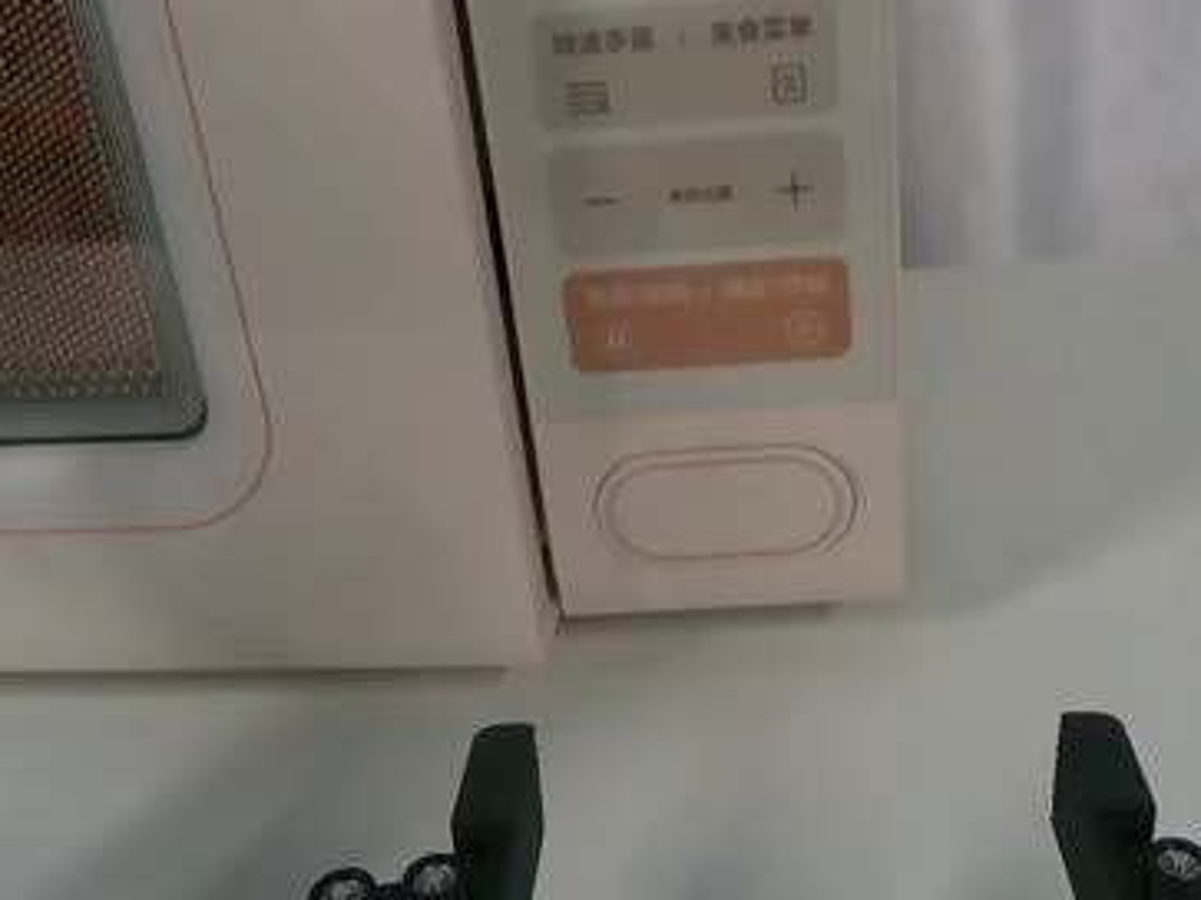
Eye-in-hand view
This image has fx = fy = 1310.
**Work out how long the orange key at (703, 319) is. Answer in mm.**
59 millimetres.

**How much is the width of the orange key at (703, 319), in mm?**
23 millimetres.

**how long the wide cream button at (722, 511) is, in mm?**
58 millimetres.

